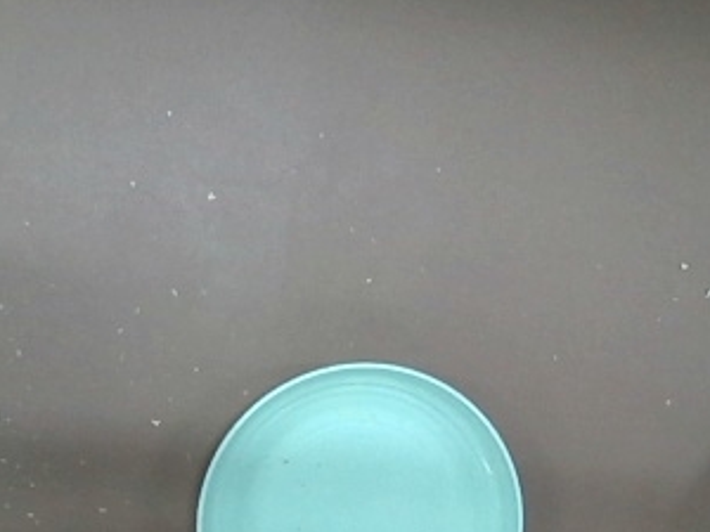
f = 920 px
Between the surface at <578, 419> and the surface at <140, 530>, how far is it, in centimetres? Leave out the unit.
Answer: 28
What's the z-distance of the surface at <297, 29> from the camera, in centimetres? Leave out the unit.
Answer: 57
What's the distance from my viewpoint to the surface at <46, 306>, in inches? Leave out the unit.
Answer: 21
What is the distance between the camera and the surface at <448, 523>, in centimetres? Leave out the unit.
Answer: 57
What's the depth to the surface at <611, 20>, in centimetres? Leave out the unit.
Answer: 60
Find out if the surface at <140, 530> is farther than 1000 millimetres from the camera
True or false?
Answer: false
